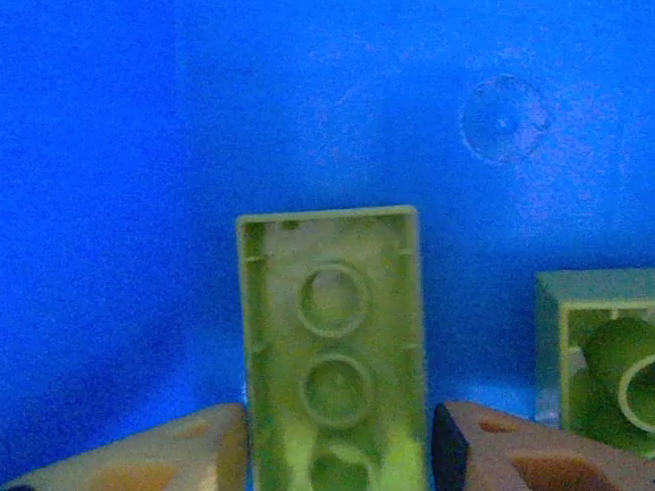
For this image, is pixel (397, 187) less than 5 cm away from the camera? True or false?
False

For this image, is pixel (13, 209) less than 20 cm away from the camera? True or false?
True

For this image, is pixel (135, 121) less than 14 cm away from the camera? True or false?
True

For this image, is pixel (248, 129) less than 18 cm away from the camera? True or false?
True

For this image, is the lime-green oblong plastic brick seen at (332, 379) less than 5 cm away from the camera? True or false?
False

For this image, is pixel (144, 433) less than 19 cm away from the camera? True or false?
True

